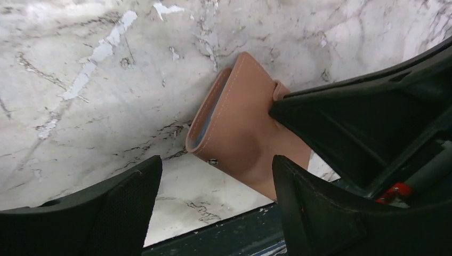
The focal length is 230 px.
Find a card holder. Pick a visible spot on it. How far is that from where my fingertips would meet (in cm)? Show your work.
Where the fingertips would meet: at (216, 159), depth: about 14.9 cm
Card holder: at (237, 138), depth: about 15.5 cm
Forward = object depth - fingertip depth = 15.5 - 14.9 = 0.6 cm
Right of the fingertips: about 1.4 cm
Down from the fingertips: about -1.3 cm
Straight-line distance = sqrt(forward^2 + right^2 + down^2) = sqrt(0.6^2 + 1.4^2 + (-1.3)^2) = 2.0 cm
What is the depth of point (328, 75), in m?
0.21
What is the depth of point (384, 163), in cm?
11.9
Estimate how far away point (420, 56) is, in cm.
12.2
